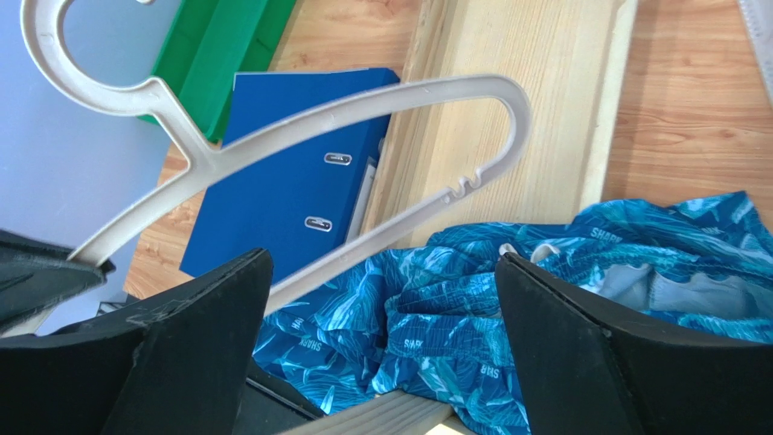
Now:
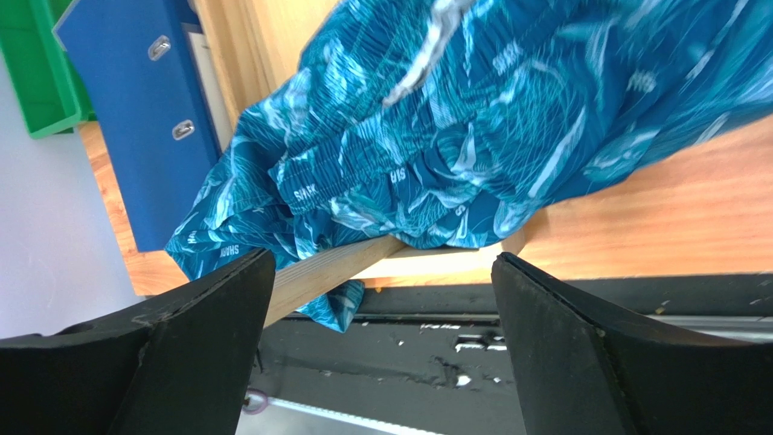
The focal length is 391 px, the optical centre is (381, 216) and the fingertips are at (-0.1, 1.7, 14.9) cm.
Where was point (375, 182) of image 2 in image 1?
[467, 364]
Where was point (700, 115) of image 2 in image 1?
out of view
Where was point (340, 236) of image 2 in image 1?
[416, 387]
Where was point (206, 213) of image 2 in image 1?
[318, 310]
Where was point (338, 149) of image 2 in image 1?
[454, 326]
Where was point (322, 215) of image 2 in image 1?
[414, 366]
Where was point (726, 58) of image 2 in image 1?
out of view
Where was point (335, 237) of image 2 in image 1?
[411, 385]
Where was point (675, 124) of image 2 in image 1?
out of view
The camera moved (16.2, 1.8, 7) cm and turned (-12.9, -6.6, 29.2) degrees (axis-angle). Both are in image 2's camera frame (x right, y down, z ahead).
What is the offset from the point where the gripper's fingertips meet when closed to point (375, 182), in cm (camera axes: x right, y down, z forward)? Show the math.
In image 1: (467, 364)
Lens distortion: small
Without the rotation = (467, 364) rotated by (12.9, 6.6, -29.2) degrees = (549, 207)
Shift in x = 549 − 375 = 174 px
Pixels from centre = 549 − 381 = 168 px
Depth = (focal length × move right − pixels from centre × move ahead) / shift = (391 × 16.2 − 168 × 7) / 174 = (6334.2 − 1176) / 174 = 5158.2 / 174 = 29.6 cm
Right of the camera = (x − centre x) × depth / focal length = (375 − 381) × 29.6 / 391 = -0.5 cm
Down from the camera = (y − centre y) × depth / focal length = (182 − 216) × 29.6 / 391 = -2.6 cm
From the fingertips = (right, down, depth) − fingertips = (-0.5, -2.6, 29.6) − (-0.1, 1.7, 14.9) = (-0.4, -4.3, 14.7) cm
Between the fingers? no
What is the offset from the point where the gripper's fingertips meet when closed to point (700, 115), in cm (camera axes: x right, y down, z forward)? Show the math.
In image 1: out of view, so can't triangulate
Estimated depth ≈ 18.3 cm
Right of the camera ≈ 15.2 cm
Down from the camera ≈ -4.8 cm
From the fingertips = (right, down, depth) − fingertips = (15.2, -4.8, 18.3) − (-0.1, 1.7, 14.9) = (15.3, -6.5, 3.4) cm
Between the fingers? no
